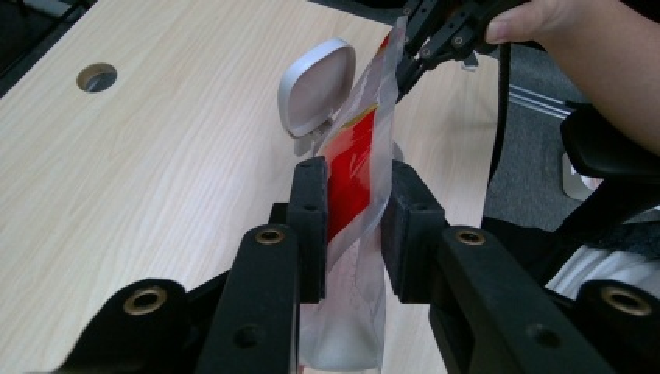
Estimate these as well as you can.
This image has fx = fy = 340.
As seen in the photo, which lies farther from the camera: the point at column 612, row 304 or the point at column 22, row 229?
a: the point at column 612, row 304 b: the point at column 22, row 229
b
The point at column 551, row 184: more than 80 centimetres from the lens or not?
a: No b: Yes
b
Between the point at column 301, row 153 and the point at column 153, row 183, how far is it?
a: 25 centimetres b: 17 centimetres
b
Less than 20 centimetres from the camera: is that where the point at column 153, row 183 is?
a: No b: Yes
a
